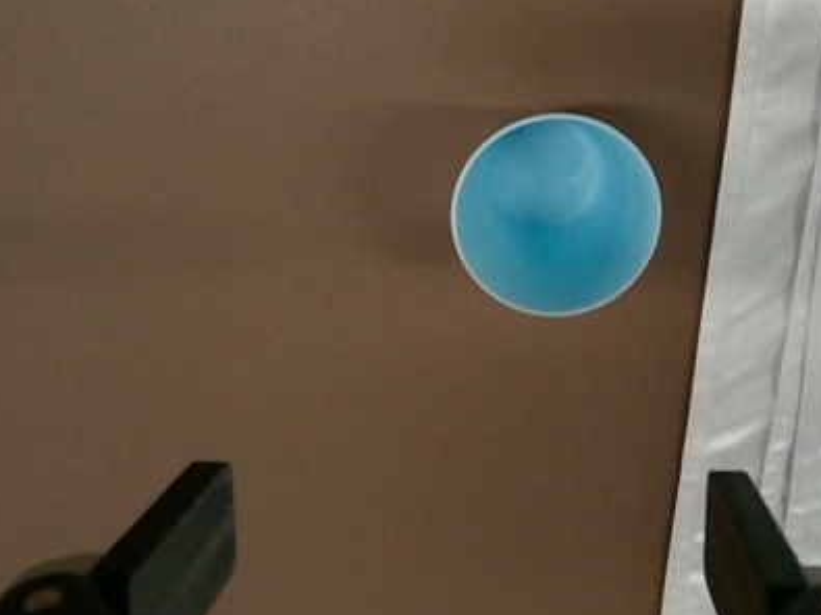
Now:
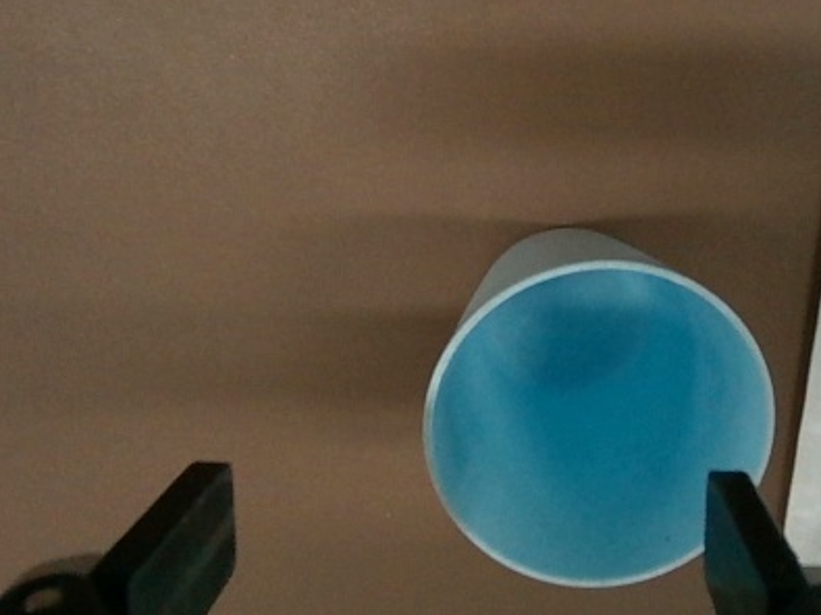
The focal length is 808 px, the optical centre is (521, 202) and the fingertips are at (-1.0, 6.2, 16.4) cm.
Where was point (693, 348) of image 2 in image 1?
[624, 184]
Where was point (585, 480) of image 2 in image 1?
[558, 265]
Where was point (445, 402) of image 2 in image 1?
[464, 207]
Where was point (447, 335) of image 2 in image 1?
[461, 168]
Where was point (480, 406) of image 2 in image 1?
[489, 224]
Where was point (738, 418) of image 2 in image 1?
[649, 223]
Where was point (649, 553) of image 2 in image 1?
[598, 293]
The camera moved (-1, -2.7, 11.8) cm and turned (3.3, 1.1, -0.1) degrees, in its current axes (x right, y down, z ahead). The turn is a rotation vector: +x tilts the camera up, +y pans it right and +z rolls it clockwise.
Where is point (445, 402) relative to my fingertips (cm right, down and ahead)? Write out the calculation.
Match in image 1: (464, 207)
Lens distortion: small
Corrected for the turn = (464, 207) rotated by (-3.3, -1.1, 0.1) degrees = (448, 254)
Parallax in y = 254 - 402 = -148 px
Pixels from centre = 254 - 202 = 52 px
Depth = (focal length · move down - pixels from centre · move ahead) / parallax = (808 · (-2.7) - 52 · 11.8) / (-148) = (-2181.6 - 613.6) / (-148) = -2795.2 / (-148) = 18.9 cm
Right of the camera = (x - centre x) · depth / focal length = (445 - 521) · 18.9 / 808 = -1.8 cm
Down from the camera = (y - centre y) · depth / focal length = (402 - 202) · 18.9 / 808 = 4.7 cm
Offset = (right, down, depth) - fingertips = (-1.8, 4.7, 18.9) - (-1.0, 6.2, 16.4) = (-0.8, -1.5, 2.5) cm
Between the fingers? no
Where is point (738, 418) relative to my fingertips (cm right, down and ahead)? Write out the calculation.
Match in image 1: (649, 223)
Lens distortion: small
Corrected for the turn = (649, 223) rotated by (-3.3, -1.1, 0.1) degrees = (633, 270)
Parallax in y = 270 - 418 = -148 px
Pixels from centre = 270 - 202 = 68 px
Depth = (focal length · move down - pixels from centre · move ahead) / parallax = (808 · (-2.7) - 68 · 11.8) / (-148) = (-2181.6 - 802.4) / (-148) = -2984 / (-148) = 20.2 cm
Right of the camera = (x - centre x) · depth / focal length = (738 - 521) · 20.2 / 808 = 5.4 cm
Down from the camera = (y - centre y) · depth / focal length = (418 - 202) · 20.2 / 808 = 5.4 cm
Offset = (right, down, depth) - fingertips = (5.4, 5.4, 20.2) - (-1.0, 6.2, 16.4) = (6.4, -0.8, 3.8) cm
Between the fingers? no
